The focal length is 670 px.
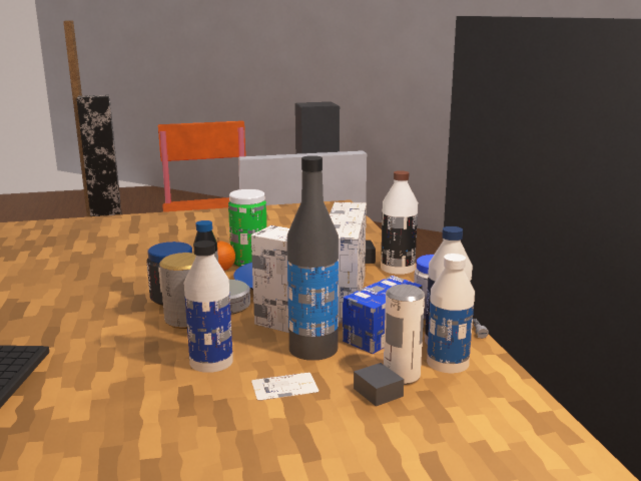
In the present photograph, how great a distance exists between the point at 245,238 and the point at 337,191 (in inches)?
63.20

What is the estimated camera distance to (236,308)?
115.9 centimetres

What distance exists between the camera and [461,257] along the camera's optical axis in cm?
94.8

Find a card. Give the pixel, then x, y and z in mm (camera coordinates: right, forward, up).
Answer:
(284,386), at (-50, 938, -204)

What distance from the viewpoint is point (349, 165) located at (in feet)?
9.509

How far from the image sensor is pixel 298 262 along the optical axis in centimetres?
96.3

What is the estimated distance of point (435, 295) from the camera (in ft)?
3.118

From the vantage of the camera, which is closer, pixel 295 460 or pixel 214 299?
pixel 295 460

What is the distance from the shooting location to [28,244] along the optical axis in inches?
59.71

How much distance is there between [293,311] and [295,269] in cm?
6.9

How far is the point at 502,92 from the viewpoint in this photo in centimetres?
156.7

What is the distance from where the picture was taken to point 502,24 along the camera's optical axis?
5.064ft

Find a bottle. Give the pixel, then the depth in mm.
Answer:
(399,227), 1306 mm

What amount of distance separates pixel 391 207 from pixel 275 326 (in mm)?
353

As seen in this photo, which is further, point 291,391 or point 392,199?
point 392,199

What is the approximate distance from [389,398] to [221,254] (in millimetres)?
542

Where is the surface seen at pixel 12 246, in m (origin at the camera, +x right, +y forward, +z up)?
(-0.691, 1.504, -0.012)

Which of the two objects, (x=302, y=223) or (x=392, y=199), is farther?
(x=392, y=199)

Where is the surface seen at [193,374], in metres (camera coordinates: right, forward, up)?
(-0.184, 0.971, -0.194)
